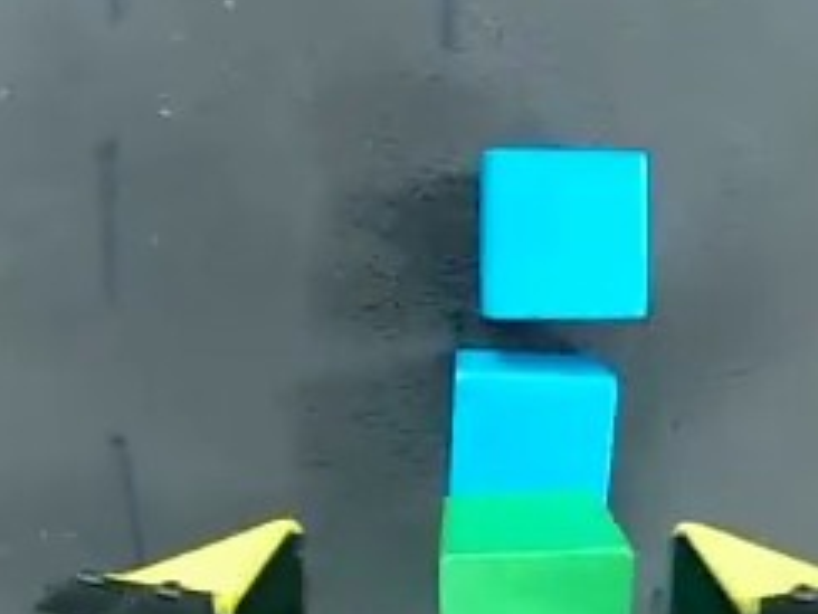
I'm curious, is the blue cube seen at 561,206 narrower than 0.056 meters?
yes

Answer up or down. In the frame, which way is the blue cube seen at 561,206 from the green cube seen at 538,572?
up

